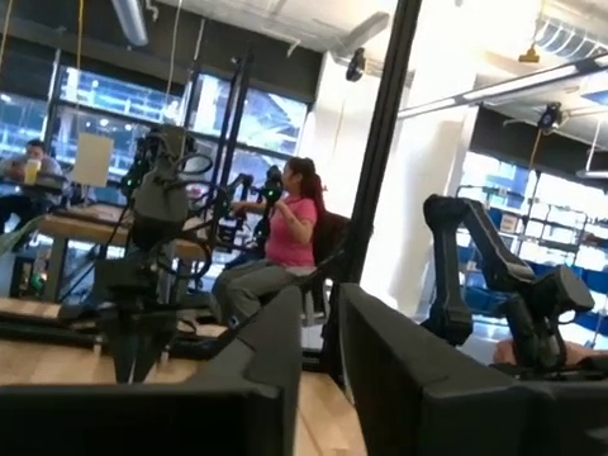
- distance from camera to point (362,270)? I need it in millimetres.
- 813 millimetres
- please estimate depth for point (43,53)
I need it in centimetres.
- 338 centimetres
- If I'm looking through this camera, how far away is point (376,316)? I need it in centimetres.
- 9 centimetres
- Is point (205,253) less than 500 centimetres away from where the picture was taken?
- yes
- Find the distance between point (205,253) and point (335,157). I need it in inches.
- 106 inches
